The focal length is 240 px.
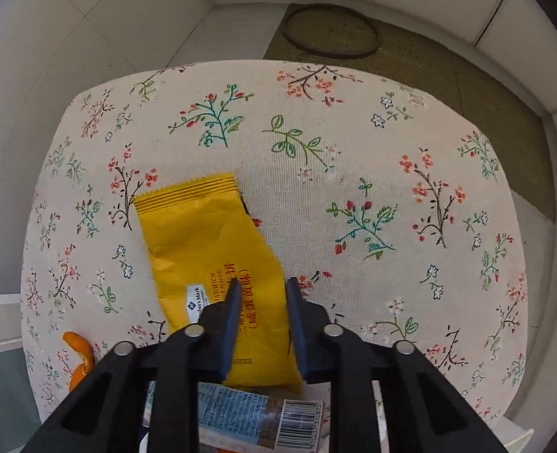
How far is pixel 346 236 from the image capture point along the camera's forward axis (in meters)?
0.12

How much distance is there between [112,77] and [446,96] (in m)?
0.76

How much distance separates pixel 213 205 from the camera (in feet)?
0.34

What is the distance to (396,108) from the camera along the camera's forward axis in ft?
0.42

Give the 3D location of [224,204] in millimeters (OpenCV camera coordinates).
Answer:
(-24, -10, 105)

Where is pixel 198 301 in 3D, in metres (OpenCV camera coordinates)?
(-0.039, 0.037, 0.107)

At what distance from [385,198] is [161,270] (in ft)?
0.41

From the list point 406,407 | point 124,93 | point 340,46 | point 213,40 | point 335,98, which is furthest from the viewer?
point 213,40

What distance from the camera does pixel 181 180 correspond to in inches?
5.22

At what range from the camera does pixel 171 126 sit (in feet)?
0.45

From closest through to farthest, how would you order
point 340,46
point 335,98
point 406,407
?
point 406,407 < point 335,98 < point 340,46

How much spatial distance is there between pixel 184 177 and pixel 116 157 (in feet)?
0.23

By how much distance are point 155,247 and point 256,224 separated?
55mm

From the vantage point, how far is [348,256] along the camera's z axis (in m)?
0.12

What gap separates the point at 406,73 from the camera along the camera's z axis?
413 millimetres

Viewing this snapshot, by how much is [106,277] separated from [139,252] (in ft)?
0.14

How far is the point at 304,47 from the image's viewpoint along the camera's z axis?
1.436 feet

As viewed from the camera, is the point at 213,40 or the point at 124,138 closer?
the point at 124,138

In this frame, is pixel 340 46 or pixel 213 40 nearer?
pixel 340 46

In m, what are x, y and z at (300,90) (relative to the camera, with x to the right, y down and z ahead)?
(0.015, -0.085, 0.131)

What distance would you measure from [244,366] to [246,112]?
14.5 cm

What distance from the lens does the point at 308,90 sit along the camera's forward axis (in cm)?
13.1

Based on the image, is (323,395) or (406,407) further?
(323,395)
